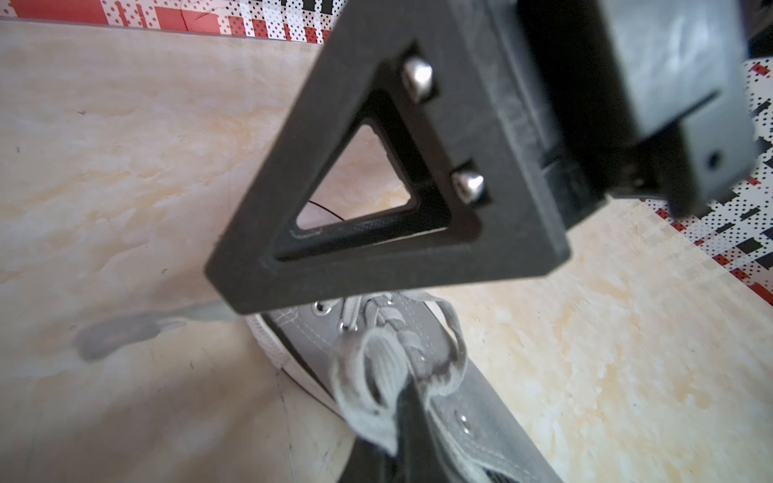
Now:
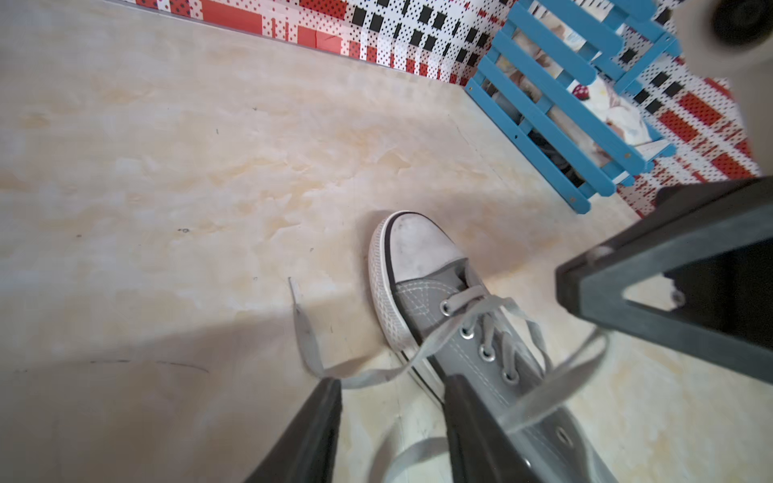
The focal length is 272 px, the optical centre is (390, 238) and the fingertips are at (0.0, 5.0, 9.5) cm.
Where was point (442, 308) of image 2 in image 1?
[316, 309]
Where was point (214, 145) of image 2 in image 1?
[11, 167]
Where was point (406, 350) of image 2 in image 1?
[286, 367]
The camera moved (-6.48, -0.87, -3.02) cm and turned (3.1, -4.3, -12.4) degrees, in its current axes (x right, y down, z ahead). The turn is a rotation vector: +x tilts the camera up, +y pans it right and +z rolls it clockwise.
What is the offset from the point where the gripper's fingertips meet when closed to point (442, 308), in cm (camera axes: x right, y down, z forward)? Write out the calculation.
Match in image 1: (316, 309)
Lens distortion: small
Corrected for the turn = (316, 309) rotated by (-3.1, 4.3, 12.4) degrees = (322, 308)
Shift in x = 322 - 442 = -120 px
Pixels from centre = 322 - 390 = -68 px
Depth = (focal length * move right - pixels from centre * move ahead) / shift = (272 * (-6.48) - (-68) * (-3.02)) / (-120) = (-1762.56 - 205.36) / (-120) = -1967.92 / (-120) = 16.4 cm
Right of the camera ≈ 3.1 cm
Down from the camera ≈ 3.9 cm
From the fingertips = (right, down, depth) - fingertips = (3.1, 3.9, 16.4) - (0.0, 5.0, 9.5) = (3.1, -1.1, 6.9) cm
If I closed now, would that point be between the fingertips? no
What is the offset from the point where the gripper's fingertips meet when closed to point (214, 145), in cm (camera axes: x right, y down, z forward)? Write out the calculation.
Match in image 1: (11, 167)
Lens distortion: small
Corrected for the turn = (11, 167) rotated by (-3.1, 4.3, 12.4) degrees = (91, 119)
Shift in x = 91 - 214 = -123 px
Pixels from centre = 91 - 390 = -299 px
Depth = (focal length * move right - pixels from centre * move ahead) / shift = (272 * (-6.48) - (-299) * (-3.02)) / (-123) = (-1762.56 - 902.98) / (-123) = -2665.54 / (-123) = 21.7 cm
Right of the camera ≈ -14.2 cm
Down from the camera ≈ -7.0 cm
From the fingertips = (right, down, depth) - fingertips = (-14.2, -7.0, 21.7) - (0.0, 5.0, 9.5) = (-14.2, -12.0, 12.2) cm
If I closed now, would that point be between the fingertips? no
